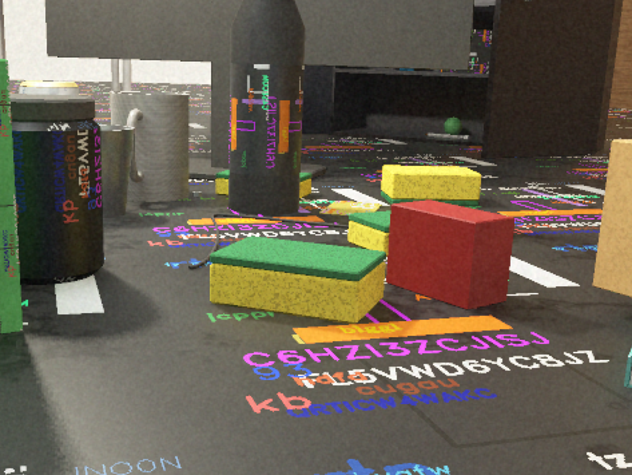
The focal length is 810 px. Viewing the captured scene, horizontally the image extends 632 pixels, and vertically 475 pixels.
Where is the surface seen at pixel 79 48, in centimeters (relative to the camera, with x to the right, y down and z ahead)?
(-34.2, -27.2, 117.8)

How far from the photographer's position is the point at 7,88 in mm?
426

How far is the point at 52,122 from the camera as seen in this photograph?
0.532 meters

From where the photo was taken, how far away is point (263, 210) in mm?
838

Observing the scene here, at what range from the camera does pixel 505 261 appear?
547 millimetres

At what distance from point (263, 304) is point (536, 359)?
0.549 ft

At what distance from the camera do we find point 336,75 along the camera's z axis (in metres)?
1.786

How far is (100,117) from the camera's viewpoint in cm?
211.2

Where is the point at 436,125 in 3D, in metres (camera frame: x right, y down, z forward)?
(0.272, -0.253, 1.870)

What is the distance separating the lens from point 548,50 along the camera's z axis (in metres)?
1.451

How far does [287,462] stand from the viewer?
1.042 feet

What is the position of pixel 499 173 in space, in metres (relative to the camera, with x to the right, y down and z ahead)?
(0.277, -0.096, 1.251)

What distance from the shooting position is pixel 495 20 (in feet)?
4.563
